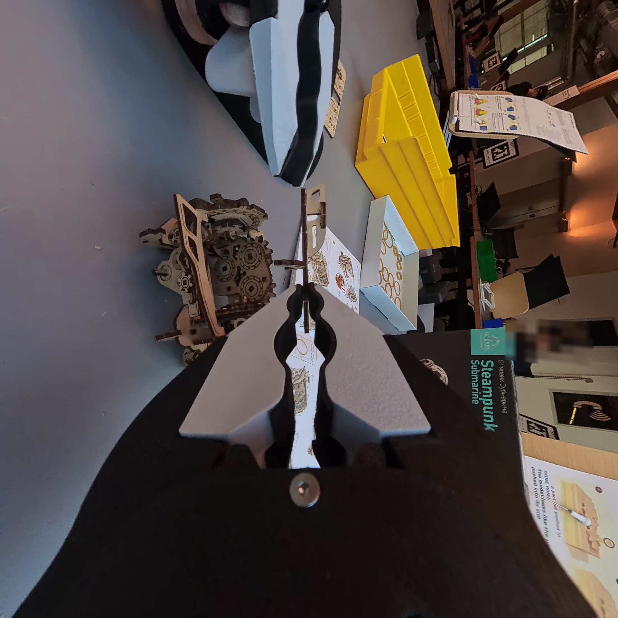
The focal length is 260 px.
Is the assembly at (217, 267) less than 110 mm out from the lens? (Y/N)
N

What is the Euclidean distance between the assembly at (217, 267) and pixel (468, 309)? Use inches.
82.1

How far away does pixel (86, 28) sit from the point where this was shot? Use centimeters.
16.0

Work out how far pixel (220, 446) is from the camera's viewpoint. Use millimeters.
62

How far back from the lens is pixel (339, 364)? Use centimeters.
8.4

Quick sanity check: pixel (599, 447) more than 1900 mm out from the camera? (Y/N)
Y

